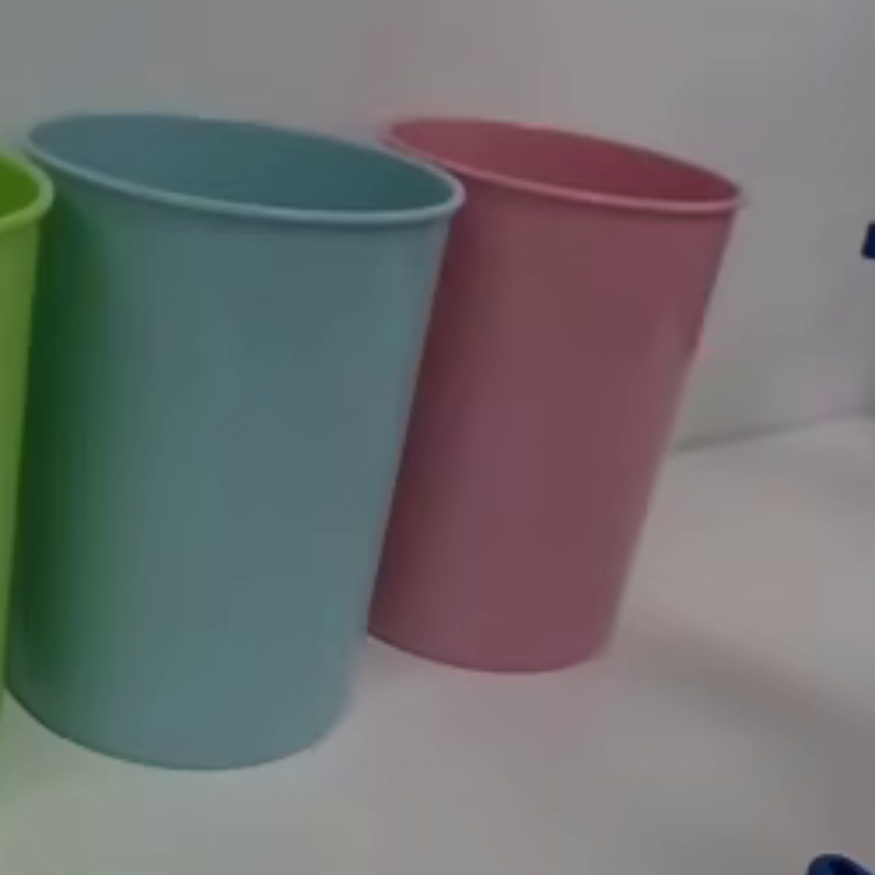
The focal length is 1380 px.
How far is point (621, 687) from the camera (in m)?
0.637
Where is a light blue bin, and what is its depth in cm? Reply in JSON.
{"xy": [222, 379], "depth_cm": 46.4}
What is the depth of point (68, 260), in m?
0.463
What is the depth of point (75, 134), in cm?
56.3
